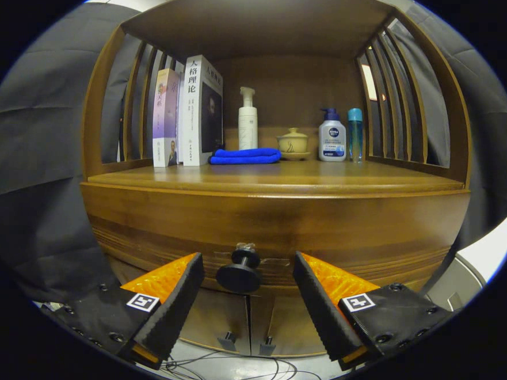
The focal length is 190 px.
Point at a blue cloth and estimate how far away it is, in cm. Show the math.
Pixel: (257, 156)
Edges: (211, 156), (280, 155)
Size in the image = √((280 − 211)² + (156 − 155)²) = 69 px
True size ≈ 13.4 cm
Distance = focal length × true size ÷ size in the image = 190 × 13.4 ÷ 69 = 36.9 cm
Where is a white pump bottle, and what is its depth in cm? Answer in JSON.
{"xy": [247, 111], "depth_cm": 39.1}
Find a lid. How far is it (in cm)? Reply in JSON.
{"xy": [331, 116], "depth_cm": 37.1}
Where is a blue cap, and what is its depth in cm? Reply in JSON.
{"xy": [354, 113], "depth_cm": 35.4}
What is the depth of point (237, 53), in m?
0.428
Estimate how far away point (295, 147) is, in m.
0.401
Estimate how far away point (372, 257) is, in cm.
15.9
